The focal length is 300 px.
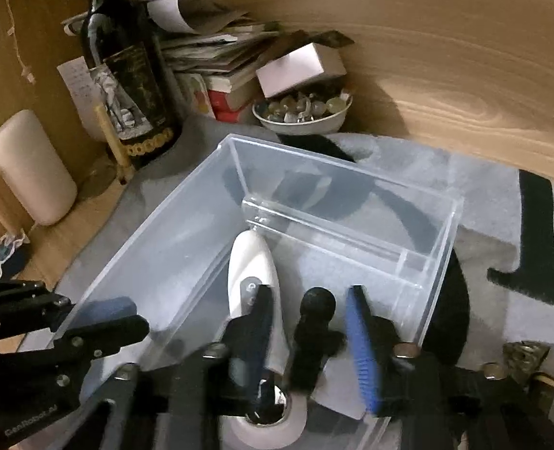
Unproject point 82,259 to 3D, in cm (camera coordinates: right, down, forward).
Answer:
(-20.6, 3.6, 26.3)

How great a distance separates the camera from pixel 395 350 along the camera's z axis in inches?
2.97

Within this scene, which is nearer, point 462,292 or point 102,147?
point 462,292

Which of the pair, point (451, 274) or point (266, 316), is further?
point (451, 274)

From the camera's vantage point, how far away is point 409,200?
154 mm

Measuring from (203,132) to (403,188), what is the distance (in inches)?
9.37

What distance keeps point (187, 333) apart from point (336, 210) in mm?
137

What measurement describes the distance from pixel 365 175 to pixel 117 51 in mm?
242

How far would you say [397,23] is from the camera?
9.18 inches

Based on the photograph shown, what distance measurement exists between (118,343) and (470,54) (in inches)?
14.74

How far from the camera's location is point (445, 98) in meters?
0.263

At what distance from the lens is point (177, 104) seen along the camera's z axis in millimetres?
297

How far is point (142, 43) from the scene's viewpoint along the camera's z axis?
219 mm

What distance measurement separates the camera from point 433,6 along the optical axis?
0.198m

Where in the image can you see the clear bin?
(440, 251)

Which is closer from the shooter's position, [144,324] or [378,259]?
[144,324]

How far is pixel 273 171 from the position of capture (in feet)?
0.673

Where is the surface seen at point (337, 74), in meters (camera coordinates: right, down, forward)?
(0.060, -0.159, 0.279)
